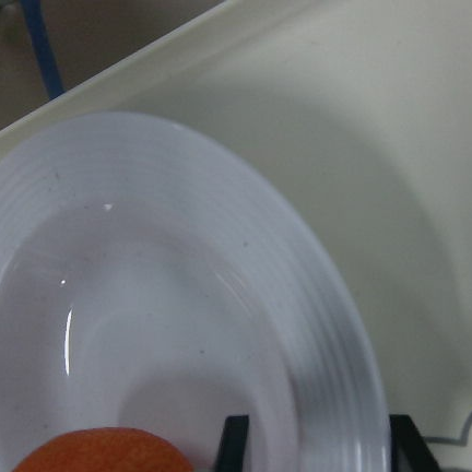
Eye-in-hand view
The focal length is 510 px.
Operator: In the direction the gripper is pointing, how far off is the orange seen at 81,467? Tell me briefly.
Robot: 0.6 cm or so.
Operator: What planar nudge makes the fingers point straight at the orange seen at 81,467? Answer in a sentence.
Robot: The move is 7.8 cm to the left and 1.1 cm down.
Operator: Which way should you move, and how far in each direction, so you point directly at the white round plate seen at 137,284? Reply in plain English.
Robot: Needs 7.4 cm to the left and 4.2 cm up to point at the white round plate seen at 137,284.
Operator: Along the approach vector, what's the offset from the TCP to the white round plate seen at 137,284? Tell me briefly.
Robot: Approximately 6.5 cm.
